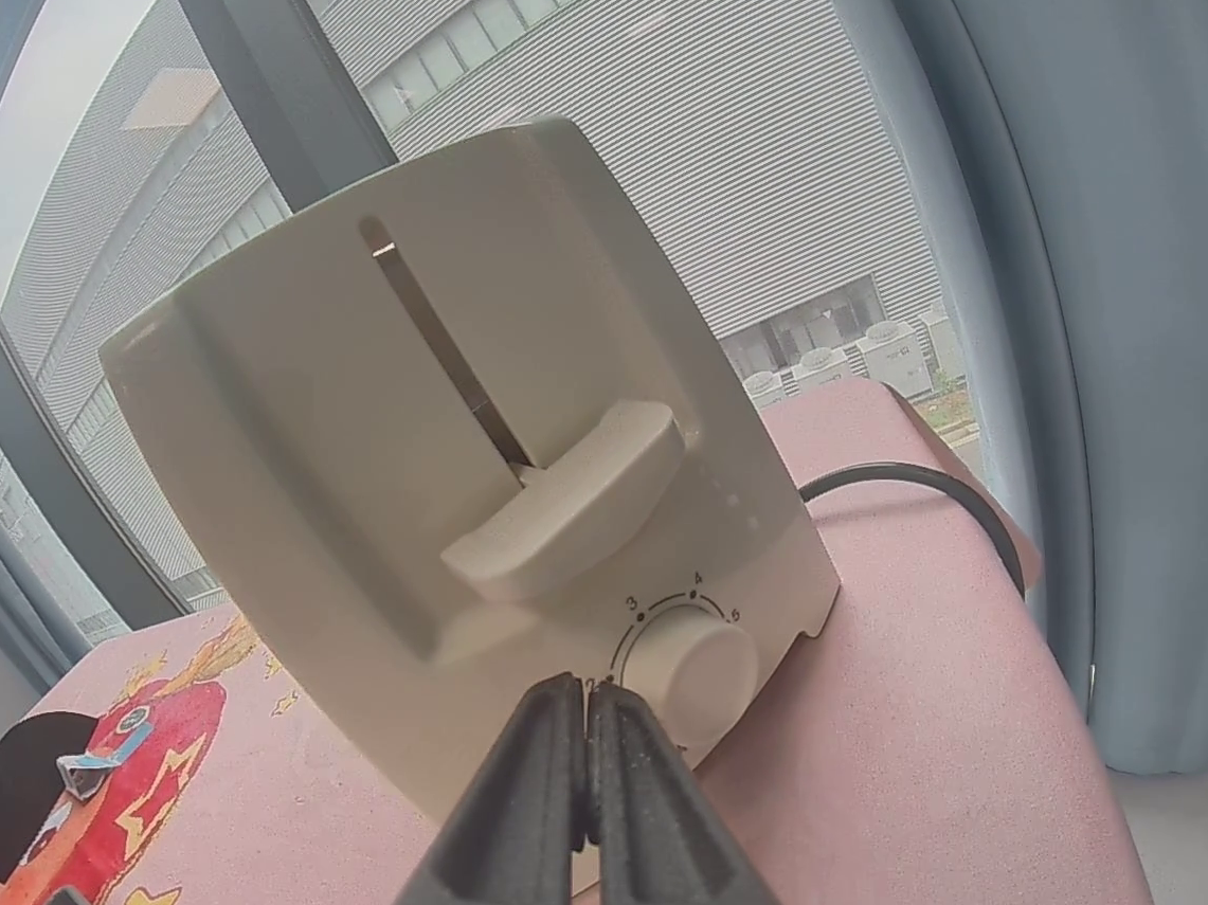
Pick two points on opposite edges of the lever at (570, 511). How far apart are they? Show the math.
Real size ~ 4.7 cm
Opposite edges: (471, 587), (679, 429)
Apparent size = sqrt((679 - 471)**2 + (587 - 429)**2) = 261 px
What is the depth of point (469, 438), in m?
0.101
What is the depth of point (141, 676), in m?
0.431
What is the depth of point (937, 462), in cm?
19.1
